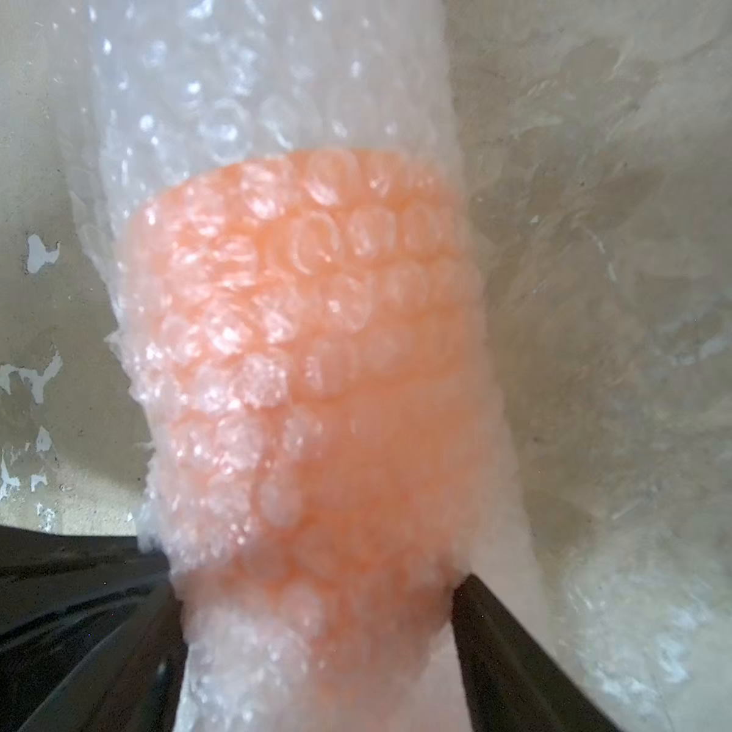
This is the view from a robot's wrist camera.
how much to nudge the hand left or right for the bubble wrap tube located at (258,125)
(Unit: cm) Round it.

Left 1 centimetre.

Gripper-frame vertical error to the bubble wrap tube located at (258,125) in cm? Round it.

Up 9 centimetres.

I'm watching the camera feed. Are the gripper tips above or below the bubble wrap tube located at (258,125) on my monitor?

In the photo, the gripper tips are below the bubble wrap tube located at (258,125).

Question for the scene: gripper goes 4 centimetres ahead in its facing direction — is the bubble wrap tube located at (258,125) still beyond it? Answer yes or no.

No.

